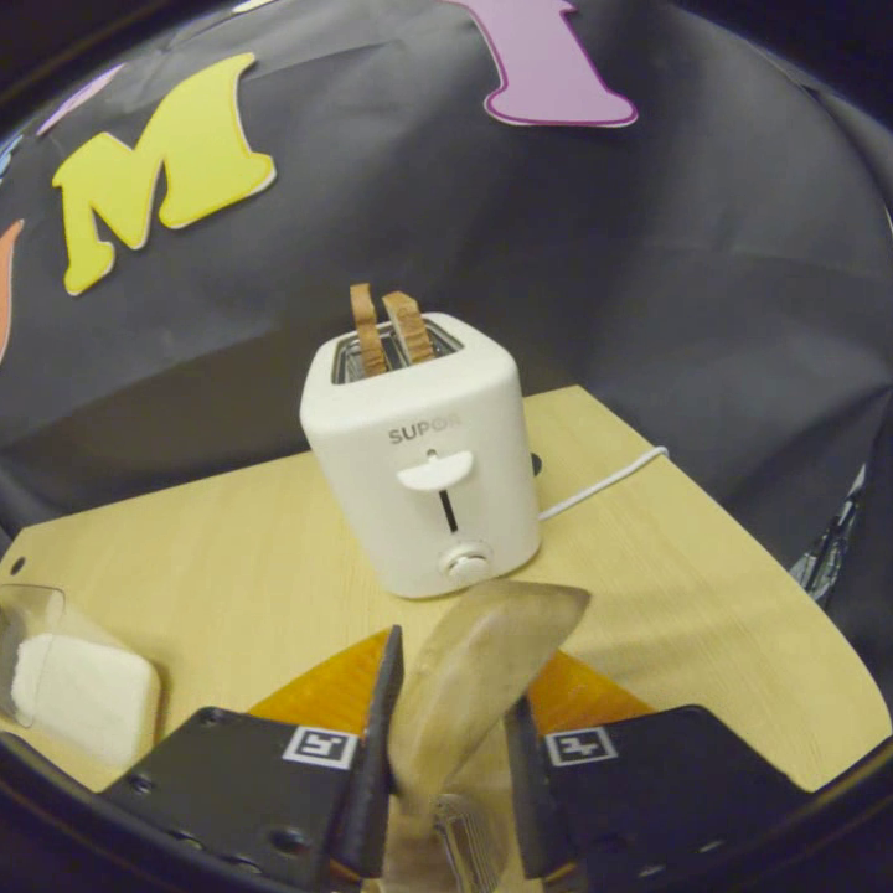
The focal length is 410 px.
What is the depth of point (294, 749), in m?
0.063
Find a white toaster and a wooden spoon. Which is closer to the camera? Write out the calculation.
White toaster: pixel (424, 470), depth ≈ 20.5 cm
Wooden spoon: pixel (476, 664), depth ≈ 7.4 cm
Depths: 7.4 < 20.5
Closer: wooden spoon
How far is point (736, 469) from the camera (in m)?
0.440
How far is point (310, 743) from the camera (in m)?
0.066
